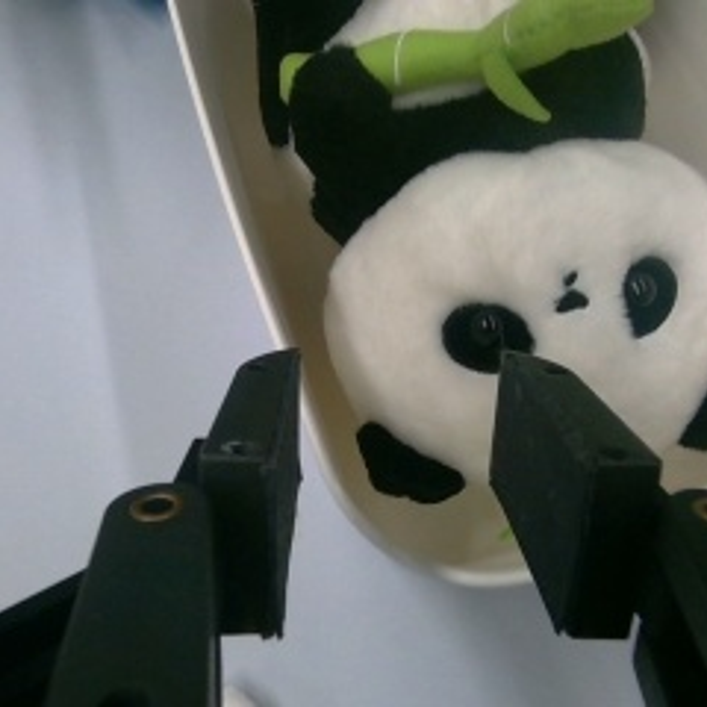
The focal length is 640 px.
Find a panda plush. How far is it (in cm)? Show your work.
Location: (531, 237)
Edge pixels: (338, 259), (700, 177)
Span in pixels = sqrt((700 - 338)^2 + (259 - 177)^2) = 371 px
True span: about 11.1 cm
Depth = focal length * true span / span in pixels = 640 * 11.1 / 371 = 19.1 cm
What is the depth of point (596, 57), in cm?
19.0
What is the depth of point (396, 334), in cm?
19.9
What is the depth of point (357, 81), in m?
0.20
